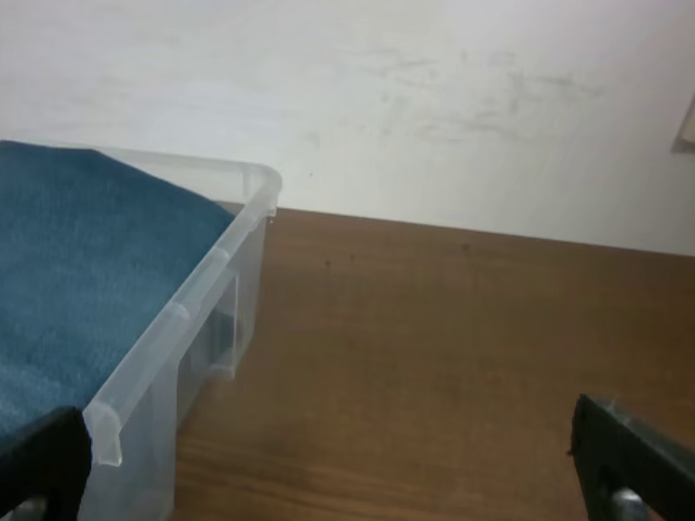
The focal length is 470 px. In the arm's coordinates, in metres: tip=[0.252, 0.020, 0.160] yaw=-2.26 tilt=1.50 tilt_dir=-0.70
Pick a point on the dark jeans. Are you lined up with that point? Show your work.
Dark jeans: at (12, 275)
Where the gripper would land if lowered vertically: below the picture
Offset right in the picture ~ -0.162 m
Offset up in the picture ~ 0.156 m
Picture right, in the arm's axes = (cos(yaw), sin(yaw)) = (cos(-2.26), sin(-2.26)) = (-0.636, -0.772)
Picture up, in the arm's axes = (-sin(yaw), cos(yaw)) = (0.772, -0.636)
Move = offset right * picture right + offset up * picture up = -0.162 * (-0.636, -0.772) + 0.156 * (0.772, -0.636) = (0.223, 0.026) m
Target = tip + move = (0.252, 0.020) + (0.223, 0.026) = (0.475, 0.046) m
Distance to move = sqrt(0.223**2 + 0.026**2) = 0.225 m
Lined up (within 0.02 m)? 0.225 >= 0.02, so no
